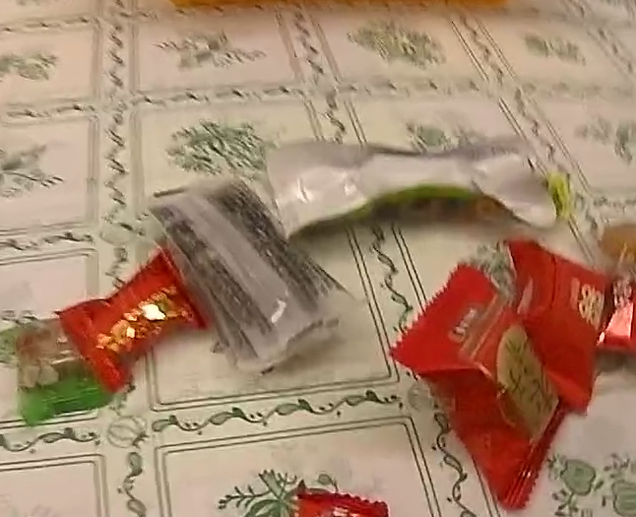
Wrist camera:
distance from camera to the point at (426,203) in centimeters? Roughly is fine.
29
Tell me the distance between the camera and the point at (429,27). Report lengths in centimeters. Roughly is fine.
42
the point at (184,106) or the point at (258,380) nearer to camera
point at (258,380)
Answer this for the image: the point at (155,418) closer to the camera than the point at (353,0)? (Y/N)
Y
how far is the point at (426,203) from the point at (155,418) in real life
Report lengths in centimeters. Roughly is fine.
13
